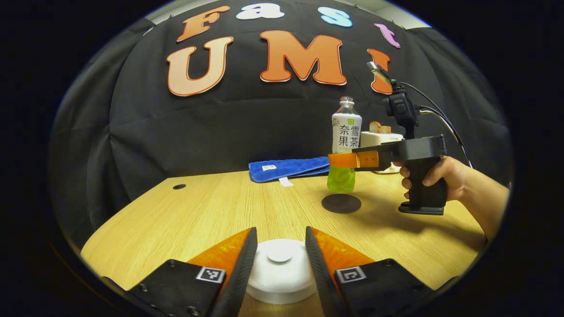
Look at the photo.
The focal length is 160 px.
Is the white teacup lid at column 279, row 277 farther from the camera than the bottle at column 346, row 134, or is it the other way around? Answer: The bottle.
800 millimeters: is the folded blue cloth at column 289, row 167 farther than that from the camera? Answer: Nope
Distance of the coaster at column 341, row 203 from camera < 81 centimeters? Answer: Yep
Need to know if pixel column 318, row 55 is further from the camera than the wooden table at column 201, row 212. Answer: Yep
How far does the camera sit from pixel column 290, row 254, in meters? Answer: Roughly 0.105 meters from the viewpoint.
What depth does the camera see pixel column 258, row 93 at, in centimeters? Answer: Looks like 55.2 centimeters.
